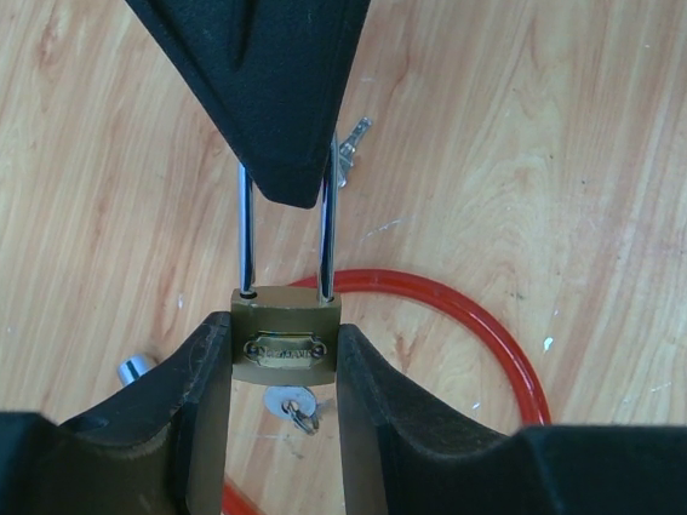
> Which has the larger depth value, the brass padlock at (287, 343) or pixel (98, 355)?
pixel (98, 355)
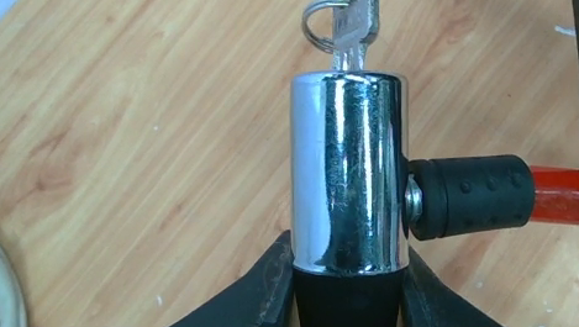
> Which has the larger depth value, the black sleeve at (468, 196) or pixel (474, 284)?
pixel (474, 284)
